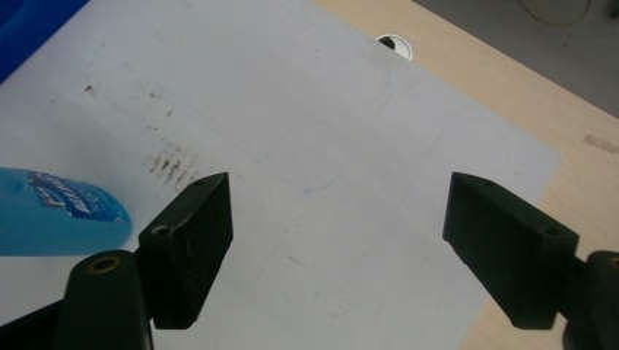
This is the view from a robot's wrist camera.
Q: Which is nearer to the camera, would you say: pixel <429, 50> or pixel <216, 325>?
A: pixel <216, 325>
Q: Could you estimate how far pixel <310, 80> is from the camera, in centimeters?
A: 37.2 cm
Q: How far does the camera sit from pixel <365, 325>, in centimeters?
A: 31.5 cm
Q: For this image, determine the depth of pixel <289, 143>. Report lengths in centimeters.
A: 35.5 cm
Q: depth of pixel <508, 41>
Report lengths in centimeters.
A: 113.5 cm
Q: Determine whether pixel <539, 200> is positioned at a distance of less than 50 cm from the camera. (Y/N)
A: Y
